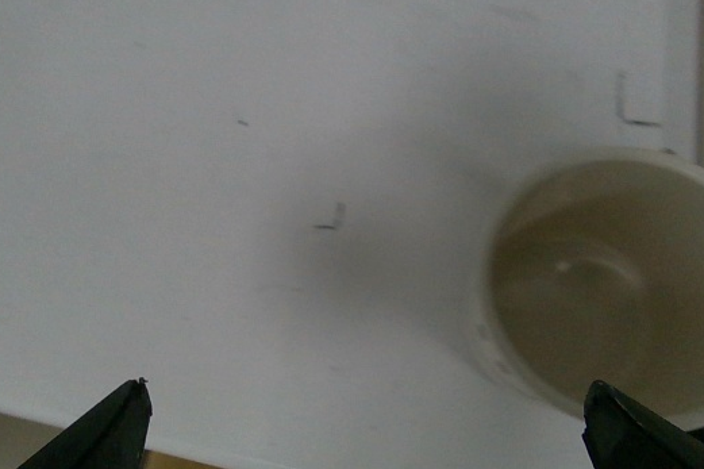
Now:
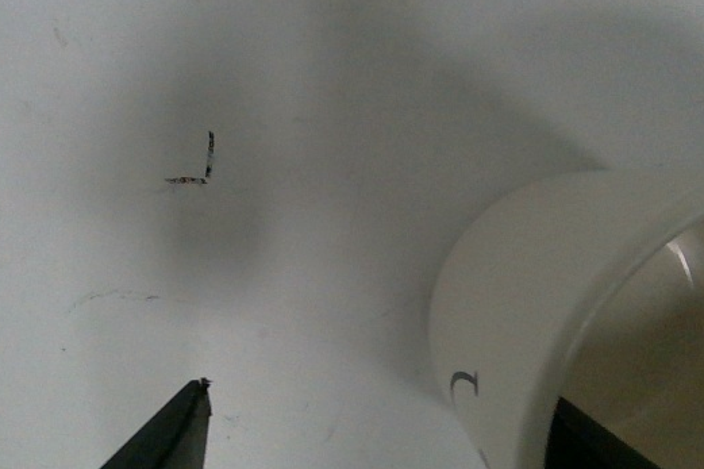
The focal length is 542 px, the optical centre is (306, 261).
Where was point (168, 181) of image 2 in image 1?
[315, 227]
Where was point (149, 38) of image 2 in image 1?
[313, 157]
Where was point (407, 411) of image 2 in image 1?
[448, 375]
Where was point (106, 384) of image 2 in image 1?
[262, 339]
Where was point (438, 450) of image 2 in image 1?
[469, 405]
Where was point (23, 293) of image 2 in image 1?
[226, 282]
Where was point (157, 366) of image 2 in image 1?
[293, 331]
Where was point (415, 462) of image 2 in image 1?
[453, 412]
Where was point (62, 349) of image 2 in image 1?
[241, 316]
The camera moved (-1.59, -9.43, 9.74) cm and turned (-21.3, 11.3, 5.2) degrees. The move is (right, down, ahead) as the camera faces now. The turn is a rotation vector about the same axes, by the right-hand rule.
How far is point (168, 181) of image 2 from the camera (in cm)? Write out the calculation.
Same point in image 1: (315, 227)
Lens distortion: small
Corrected for the turn = (315, 227) rotated by (21.3, -11.3, -5.2) degrees = (188, 11)
Disparity in y = 11 − 181 = -170 px
Pixels from centre = 11 − 261 = -250 px
Depth = (focal length × move down − pixels from centre × move ahead) / disparity = (542 × (-9.43) − (-250) × 9.74) / (-170) = (-5111.06 − (-2435)) / (-170) = -2676.06 / (-170) = 15.7 cm
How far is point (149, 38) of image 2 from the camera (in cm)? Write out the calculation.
Same point in image 1: (313, 157)
Lens distortion: small
Corrected for the turn = (313, 157) rotated by (21.3, -11.3, -5.2) degrees = (174, -80)
Disparity in y = -80 − 38 = -118 px
Pixels from centre = -80 − 261 = -341 px
Depth = (focal length × move down − pixels from centre × move ahead) / disparity = (542 × (-9.43) − (-341) × 9.74) / (-118) = (-5111.06 − (-3321.34)) / (-118) = -1789.72 / (-118) = 15.2 cm
